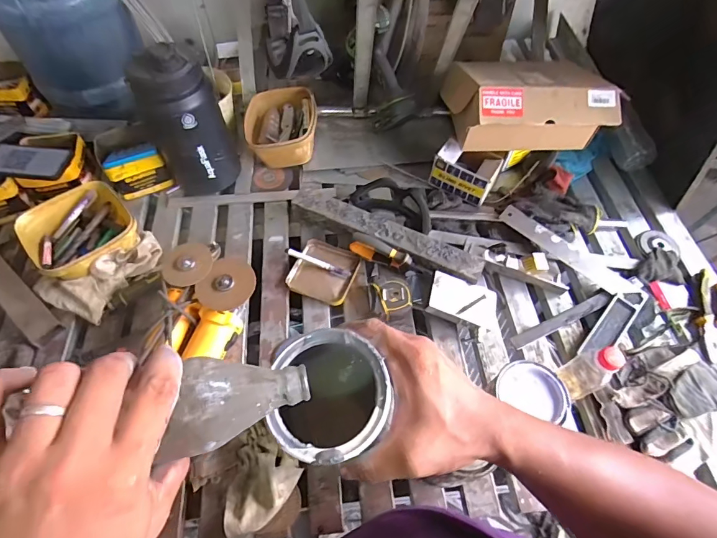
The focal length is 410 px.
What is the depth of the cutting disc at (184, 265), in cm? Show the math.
Edges: (161, 265), (212, 265)
Real size ≈ 8.8 cm
Apparent size = 212 - 161 = 51 px
Distance = focal length × real size / apparent size = 410 × 8.8 / 51 = 70.7 cm
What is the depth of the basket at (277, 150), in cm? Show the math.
Edges: (280, 88), (280, 169)
Real size ≈ 18.7 cm
Apparent size = 169 - 88 = 81 px
Distance = focal length × real size / apparent size = 410 × 18.7 / 81 = 94.7 cm
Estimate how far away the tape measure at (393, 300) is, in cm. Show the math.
Edges: (374, 282), (388, 316)
Real size ≈ 6.8 cm
Apparent size = √((388 - 374)² + (316 - 282)²) = 37 px
Distance = focal length × real size / apparent size = 410 × 6.8 / 37 = 75.4 cm
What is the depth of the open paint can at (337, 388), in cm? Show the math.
Edges: (330, 327), (330, 465)
Real size ≈ 11.9 cm
Apparent size = 465 - 327 = 138 px
Distance = focal length × real size / apparent size = 410 × 11.9 / 138 = 35.4 cm
